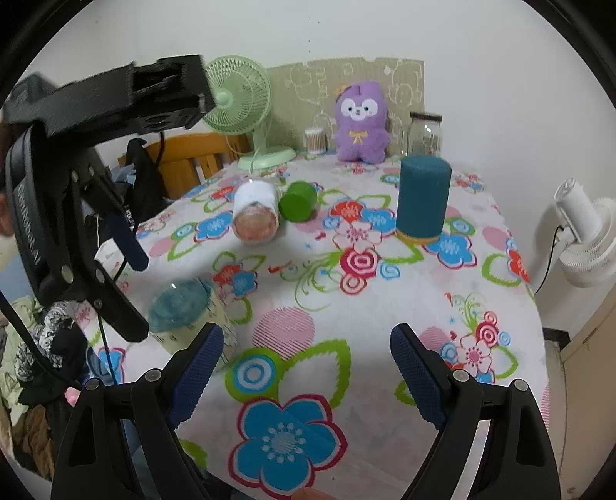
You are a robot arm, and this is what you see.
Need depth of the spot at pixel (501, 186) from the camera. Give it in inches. 19 inches
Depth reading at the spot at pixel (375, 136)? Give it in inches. 19 inches
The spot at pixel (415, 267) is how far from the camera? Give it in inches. 10 inches
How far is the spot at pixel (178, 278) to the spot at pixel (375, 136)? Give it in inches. 20 inches
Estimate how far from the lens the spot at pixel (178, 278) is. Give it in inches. 12 inches
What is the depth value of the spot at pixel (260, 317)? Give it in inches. 9 inches
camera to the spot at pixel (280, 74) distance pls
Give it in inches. 21 inches
